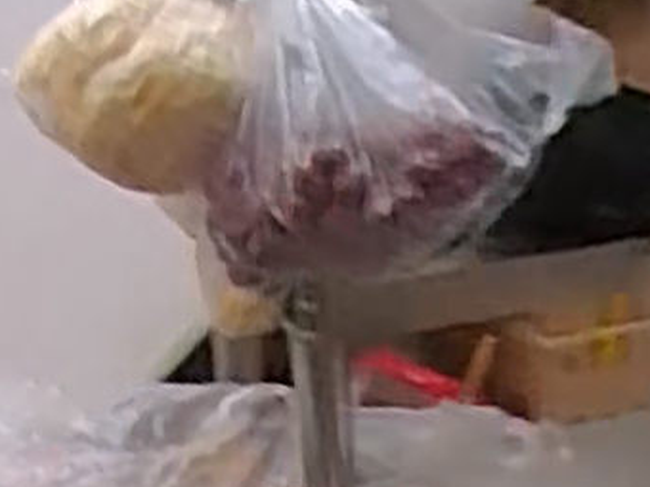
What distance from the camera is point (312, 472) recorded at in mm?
1072

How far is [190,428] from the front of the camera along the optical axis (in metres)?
1.054

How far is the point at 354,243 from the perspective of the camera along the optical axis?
0.839 meters

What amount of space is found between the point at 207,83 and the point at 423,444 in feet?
1.522

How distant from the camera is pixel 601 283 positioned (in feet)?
3.386

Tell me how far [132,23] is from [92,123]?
0.209 ft

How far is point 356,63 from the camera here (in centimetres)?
80.1

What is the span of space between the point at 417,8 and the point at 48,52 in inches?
8.04

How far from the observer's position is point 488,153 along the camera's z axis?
788mm

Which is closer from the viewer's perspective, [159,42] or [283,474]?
[159,42]

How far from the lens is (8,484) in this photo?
3.293ft

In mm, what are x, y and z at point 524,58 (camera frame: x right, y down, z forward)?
(112, -104, 835)

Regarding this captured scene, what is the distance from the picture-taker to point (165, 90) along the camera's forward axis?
0.821 meters

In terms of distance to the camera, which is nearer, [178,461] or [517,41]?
[517,41]

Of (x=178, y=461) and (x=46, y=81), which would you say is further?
(x=178, y=461)

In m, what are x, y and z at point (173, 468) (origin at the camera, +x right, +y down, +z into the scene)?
(-0.107, 0.159, 1.040)

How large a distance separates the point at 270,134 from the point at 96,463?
321 mm

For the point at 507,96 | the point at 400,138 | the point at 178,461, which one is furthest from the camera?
the point at 178,461

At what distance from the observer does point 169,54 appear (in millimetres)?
833

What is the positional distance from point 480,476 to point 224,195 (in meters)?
0.449

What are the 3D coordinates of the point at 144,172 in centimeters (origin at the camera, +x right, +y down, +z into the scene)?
(-10.3, -4.0, 85.2)

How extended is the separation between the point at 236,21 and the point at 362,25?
0.229ft

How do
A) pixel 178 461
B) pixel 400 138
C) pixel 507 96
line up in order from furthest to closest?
pixel 178 461, pixel 507 96, pixel 400 138
